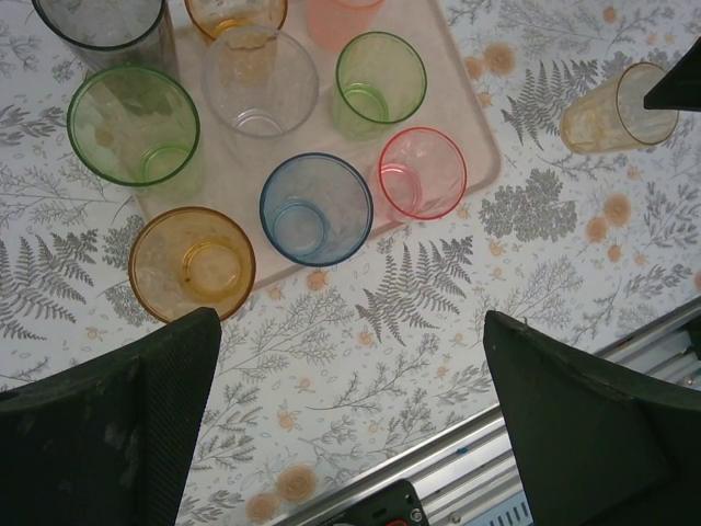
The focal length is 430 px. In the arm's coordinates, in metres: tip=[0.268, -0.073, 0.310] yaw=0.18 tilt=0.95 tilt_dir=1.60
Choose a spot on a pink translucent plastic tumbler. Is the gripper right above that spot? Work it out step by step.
Pink translucent plastic tumbler: at (420, 178)
Spot straight below the gripper: (293, 301)
Error right in the picture: about 0.132 m
Error up in the picture: about 0.132 m
Picture right, in the arm's axes = (cos(yaw), sin(yaw)) = (cos(0.18), sin(0.18)) = (0.984, 0.179)
Picture up, in the arm's axes = (-sin(yaw), cos(yaw)) = (-0.179, 0.984)
Move = error right * picture right + error up * picture up = 0.132 * (0.984, 0.179) + 0.132 * (-0.179, 0.984) = (0.106, 0.154) m
New position = tip + move = (0.268, -0.073) + (0.106, 0.154) = (0.374, 0.081) m
Distance to move = sqrt(0.106^2 + 0.154^2) = 0.187 m
Lined up (within 0.02 m)? 0.187 >= 0.02, so no
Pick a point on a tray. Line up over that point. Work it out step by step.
Tray: at (451, 109)
Spot straight below the gripper: (293, 301)
Error right in the picture: about 0.177 m
Error up in the picture: about 0.218 m
Picture right, in the arm's axes = (cos(yaw), sin(yaw)) = (cos(0.18), sin(0.18)) = (0.984, 0.179)
Picture up, in the arm's axes = (-sin(yaw), cos(yaw)) = (-0.179, 0.984)
Move = error right * picture right + error up * picture up = 0.177 * (0.984, 0.179) + 0.218 * (-0.179, 0.984) = (0.135, 0.246) m
New position = tip + move = (0.268, -0.073) + (0.135, 0.246) = (0.403, 0.173) m
Distance to move = sqrt(0.135^2 + 0.246^2) = 0.281 m
Lined up before the move (within 0.02 m)? 0.281 >= 0.02, so no
